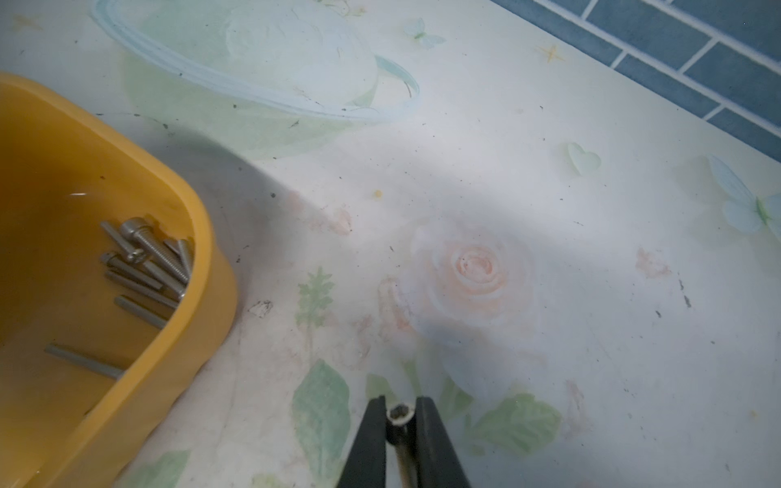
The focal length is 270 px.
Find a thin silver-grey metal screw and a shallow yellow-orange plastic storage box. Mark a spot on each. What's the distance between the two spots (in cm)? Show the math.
Thin silver-grey metal screw: at (134, 229), depth ≈ 16.0 cm
Shallow yellow-orange plastic storage box: at (93, 177), depth ≈ 15.9 cm
Difference across the image ≈ 3.6 cm
Depth difference = 16.0 − 15.9 = 0.1 cm
Distance = √(difference across the image² + depth difference²) = √(3.6² + 0.1²) = 3.6 cm
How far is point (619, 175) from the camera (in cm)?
25.7
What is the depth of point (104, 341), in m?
0.145
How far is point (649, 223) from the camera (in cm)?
24.0
